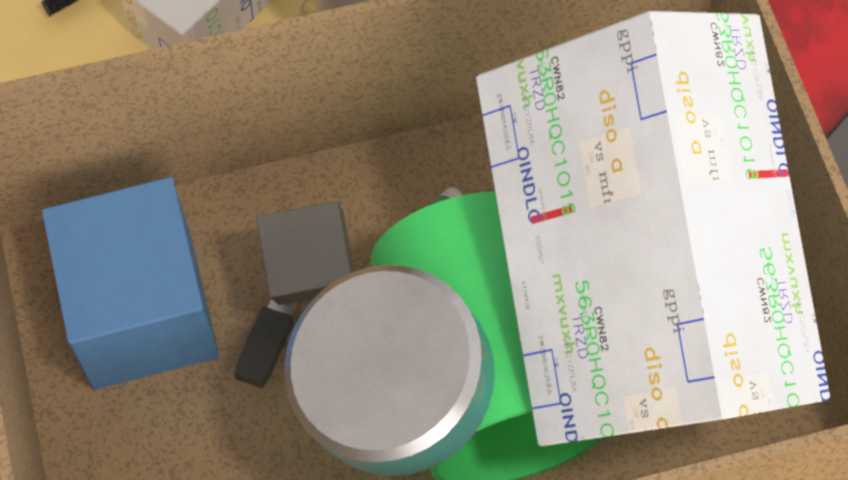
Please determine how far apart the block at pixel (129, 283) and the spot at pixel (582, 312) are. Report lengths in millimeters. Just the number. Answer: 229
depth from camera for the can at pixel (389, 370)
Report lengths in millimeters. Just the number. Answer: 791
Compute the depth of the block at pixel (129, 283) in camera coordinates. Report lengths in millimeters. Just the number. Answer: 885
